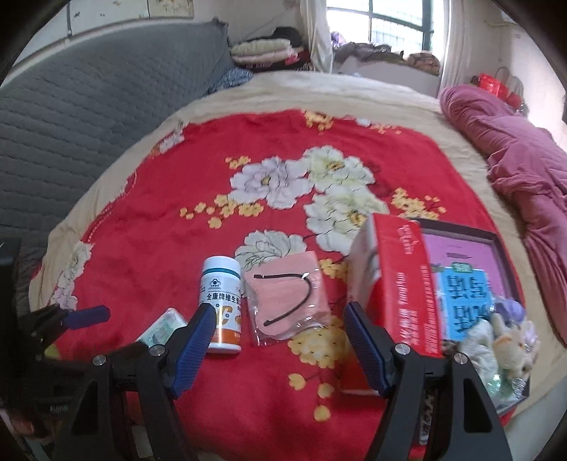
In terms of distance to the camera, which is greater: the tissue pack at x=163, y=328 or the red carton at x=400, y=284? Answer: tissue pack
In terms of distance to the camera, which is greater: the dark tray at x=457, y=227 or the pink-and-blue book at x=464, y=294? Answer: dark tray
In terms of distance to the camera, which is greater: the spot at pixel x=386, y=387 or the pink mask at x=287, y=298? Answer: pink mask at x=287, y=298
In terms of distance to the camera, which is greater: the bottle at x=222, y=305 or the spot at pixel x=182, y=299? Answer: spot at pixel x=182, y=299
In terms of distance to the camera, which is greater: the spot at pixel x=107, y=298 or the spot at pixel x=243, y=383? Answer: spot at pixel x=107, y=298
How distant is the bottle at x=222, y=305 from the dark tray at x=457, y=227 (centimetres)? Round it. Just the number. Answer: 37
